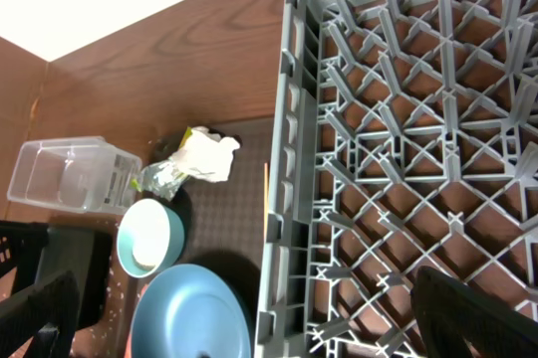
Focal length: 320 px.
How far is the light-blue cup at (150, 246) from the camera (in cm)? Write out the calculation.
True size ≈ 11.7 cm
Opposite edges: (150, 199), (150, 273)
Size in pixels = 273 - 199 = 74 px
Depth = focal length * true size / size in pixels = 320 * 11.7 / 74 = 50.6 cm
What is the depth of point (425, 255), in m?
0.31
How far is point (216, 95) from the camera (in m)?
0.56
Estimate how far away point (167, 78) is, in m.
0.65
